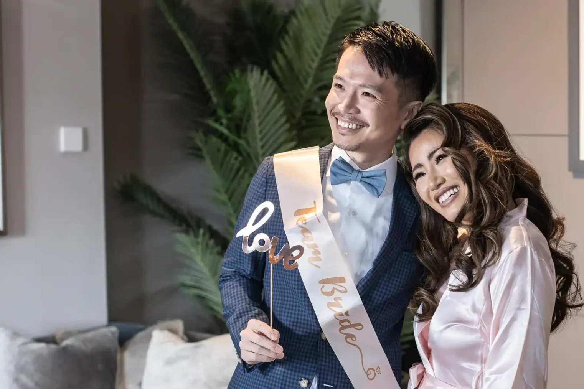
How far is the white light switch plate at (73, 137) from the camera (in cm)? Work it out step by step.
Opposite edges: (71, 126), (71, 152)
Real size ≈ 10.2 cm
Size in the image = 152 - 126 = 26 px
Focal length ≈ 840 px
Depth = focal length * real size / size in the image = 840 * 10.2 / 26 = 329.5 cm
